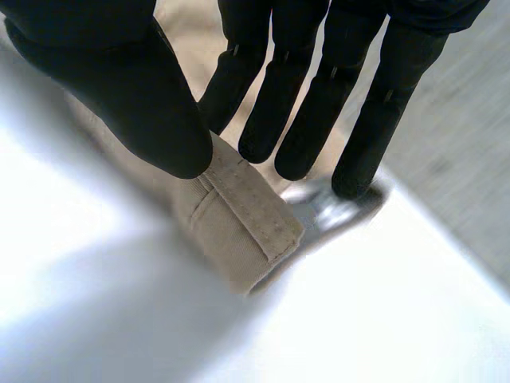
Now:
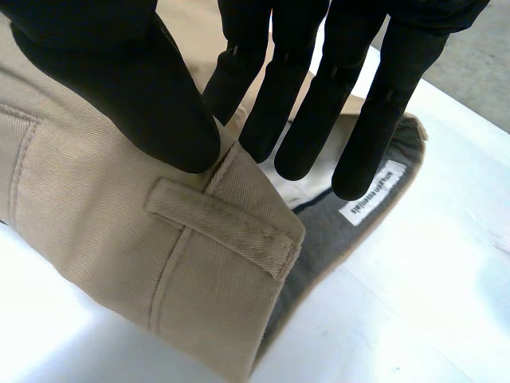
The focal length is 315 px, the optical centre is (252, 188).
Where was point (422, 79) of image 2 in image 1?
[413, 200]
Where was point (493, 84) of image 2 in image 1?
[485, 227]
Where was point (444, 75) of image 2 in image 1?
[436, 202]
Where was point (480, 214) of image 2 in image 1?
out of view
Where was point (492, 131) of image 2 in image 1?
[479, 277]
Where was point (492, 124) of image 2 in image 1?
[479, 269]
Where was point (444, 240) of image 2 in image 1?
out of view
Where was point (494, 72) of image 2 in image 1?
[487, 214]
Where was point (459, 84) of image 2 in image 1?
[450, 216]
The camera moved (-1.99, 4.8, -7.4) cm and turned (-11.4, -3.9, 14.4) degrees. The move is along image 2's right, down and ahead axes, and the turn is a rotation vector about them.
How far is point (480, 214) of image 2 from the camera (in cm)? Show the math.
Match in image 1: out of view, so can't triangulate
Depth ≈ 31.7 cm
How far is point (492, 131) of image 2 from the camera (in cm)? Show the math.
Match in image 1: (479, 277)
Lens distortion: small
Corrected for the turn = (479, 277) rotated by (11.4, 3.9, -14.4) degrees = (516, 152)
Shift in x = 516 − 492 = 24 px
Pixels from centre = 516 − 252 = 264 px
Depth = (focal length × move right − pixels from centre × move ahead) / shift = (315 × (-1.99) − 264 × (-7.4)) / 24 = (-626.85 − (-1953.6)) / 24 = 1326.75 / 24 = 55.3 cm
